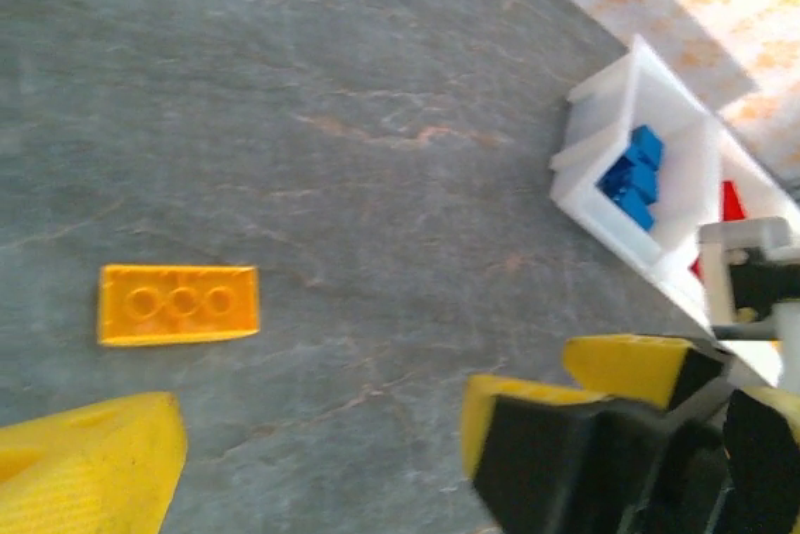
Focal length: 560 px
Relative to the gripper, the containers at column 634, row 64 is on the right.
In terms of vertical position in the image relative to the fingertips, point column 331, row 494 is further down.
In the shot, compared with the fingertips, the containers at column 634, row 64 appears higher.
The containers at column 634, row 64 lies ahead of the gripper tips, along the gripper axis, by 409 millimeters.
